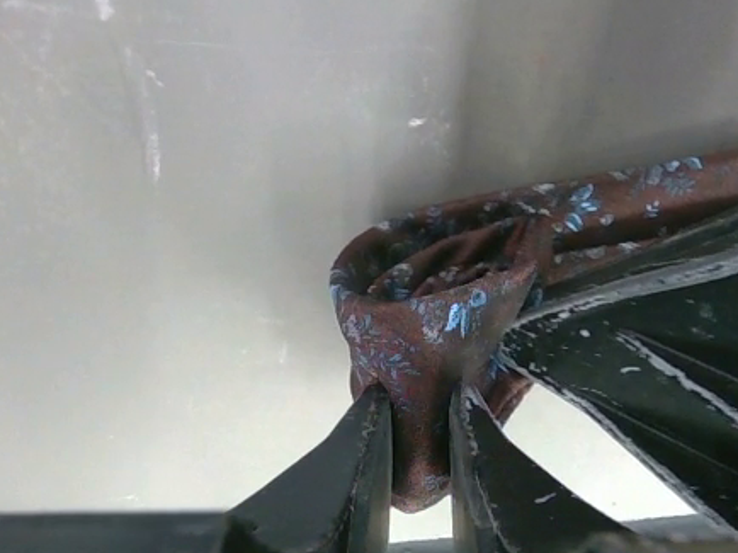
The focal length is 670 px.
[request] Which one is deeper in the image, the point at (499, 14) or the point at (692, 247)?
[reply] the point at (499, 14)
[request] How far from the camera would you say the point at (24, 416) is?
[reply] 183 millimeters
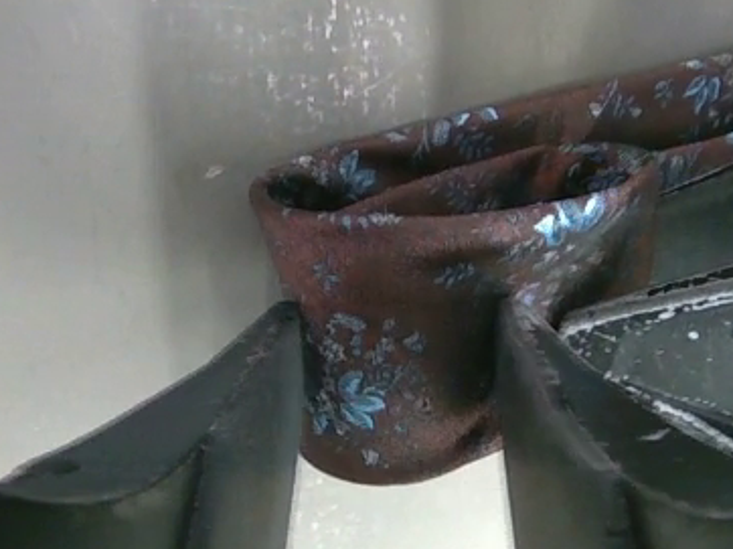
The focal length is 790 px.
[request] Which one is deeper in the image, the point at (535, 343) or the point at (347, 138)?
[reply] the point at (347, 138)
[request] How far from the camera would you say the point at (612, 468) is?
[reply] 73 millimeters
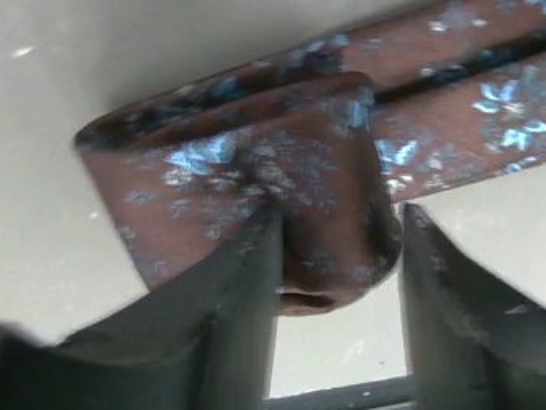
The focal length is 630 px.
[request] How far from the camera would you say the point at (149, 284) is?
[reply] 169 millimeters
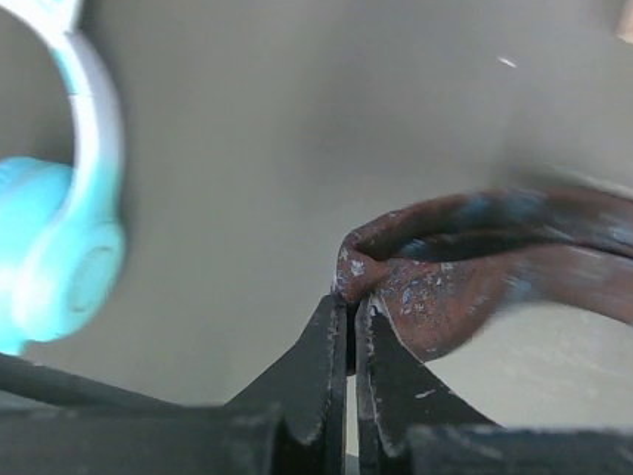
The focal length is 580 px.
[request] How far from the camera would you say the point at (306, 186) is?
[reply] 294 millimeters
